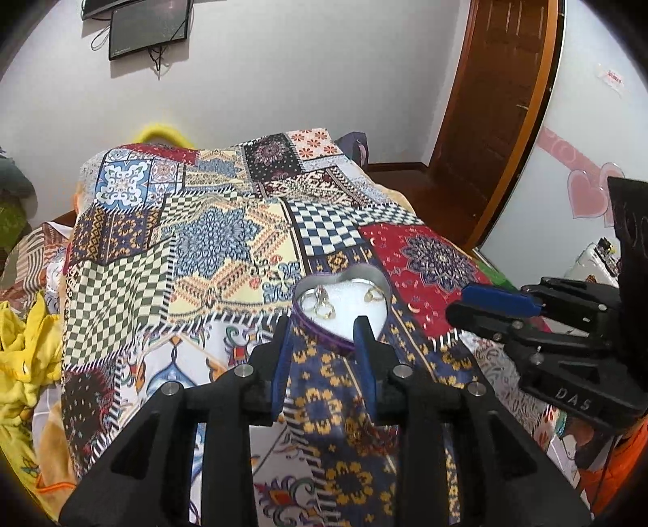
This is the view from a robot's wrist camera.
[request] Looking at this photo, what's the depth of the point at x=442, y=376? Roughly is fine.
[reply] 21 centimetres.
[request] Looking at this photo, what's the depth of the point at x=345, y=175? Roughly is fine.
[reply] 61 centimetres.
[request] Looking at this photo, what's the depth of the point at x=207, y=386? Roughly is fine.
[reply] 7 centimetres.
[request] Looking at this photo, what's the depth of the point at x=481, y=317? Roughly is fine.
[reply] 12 centimetres.
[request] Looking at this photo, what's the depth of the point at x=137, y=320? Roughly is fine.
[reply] 20 centimetres.
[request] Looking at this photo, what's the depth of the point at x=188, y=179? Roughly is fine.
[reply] 47 centimetres.
